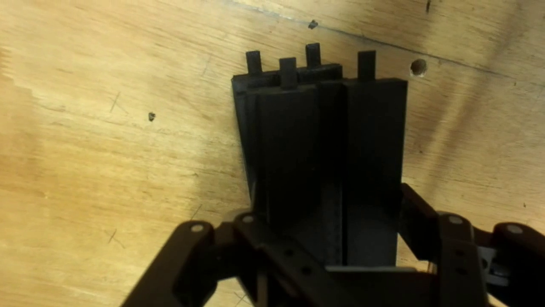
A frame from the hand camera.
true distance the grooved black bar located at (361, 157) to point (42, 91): 191 millimeters
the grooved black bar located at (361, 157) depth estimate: 140 millimeters
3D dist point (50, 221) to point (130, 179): 71 millimeters
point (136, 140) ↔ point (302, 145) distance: 122 millimeters
